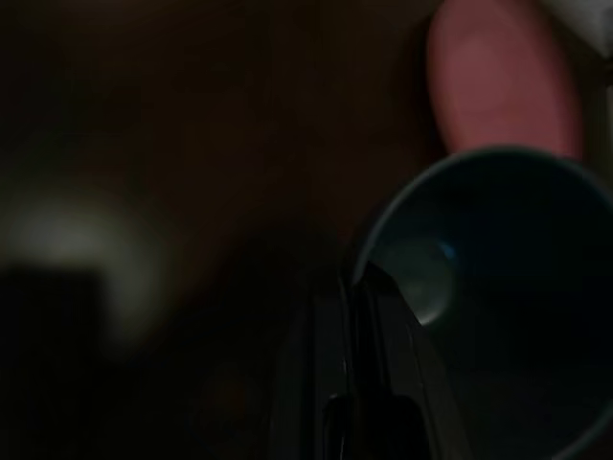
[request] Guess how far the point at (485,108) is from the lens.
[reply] Approx. 12 inches.
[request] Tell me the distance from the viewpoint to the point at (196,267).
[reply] Approx. 7 inches.
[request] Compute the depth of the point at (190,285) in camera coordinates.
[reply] Approx. 6 inches.
